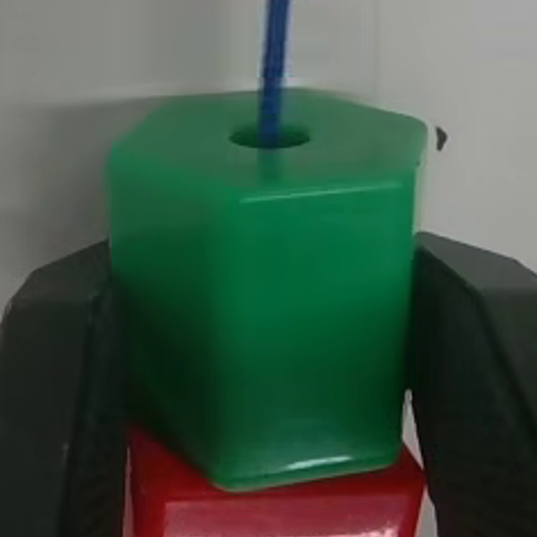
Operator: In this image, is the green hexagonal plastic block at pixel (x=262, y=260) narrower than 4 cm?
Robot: Yes
